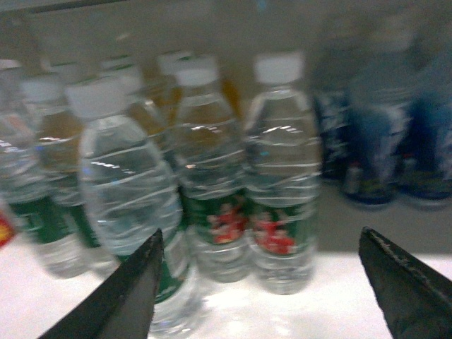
Am I right that the green white-logo label at pixel x=283, y=229 is wider than 2.5 centimeters? Answer: Yes
Find the depth of the green white-logo label at pixel x=283, y=229. Report lengths in cm. A rough figure will do. Answer: 23
